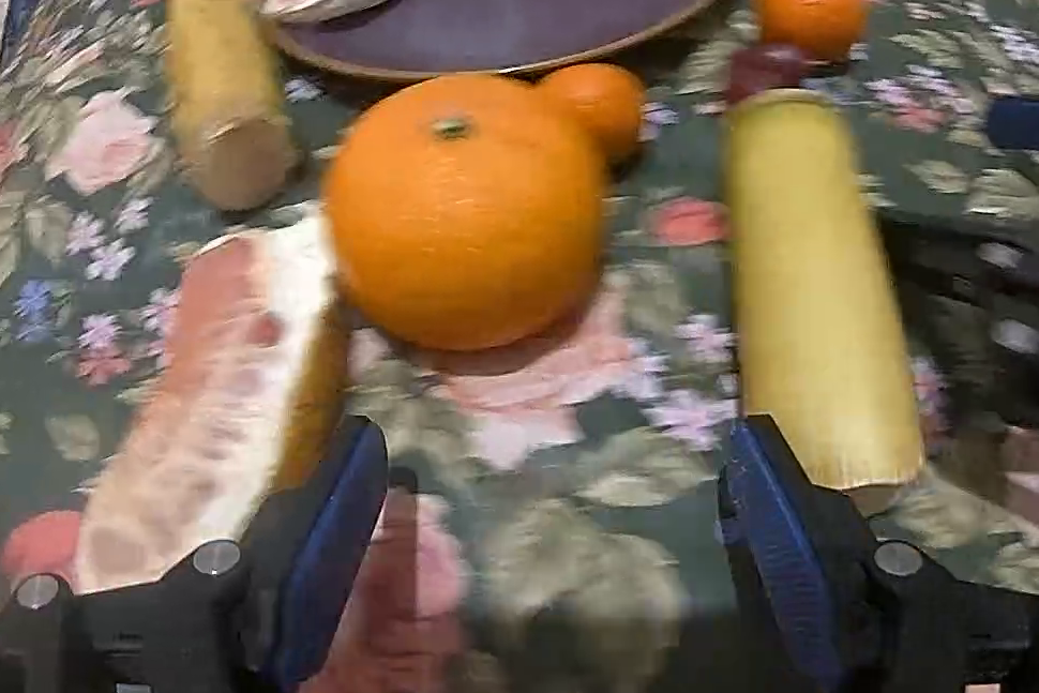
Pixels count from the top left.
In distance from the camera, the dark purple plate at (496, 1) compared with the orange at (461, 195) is farther.
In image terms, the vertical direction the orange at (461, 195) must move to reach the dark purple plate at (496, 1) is up.
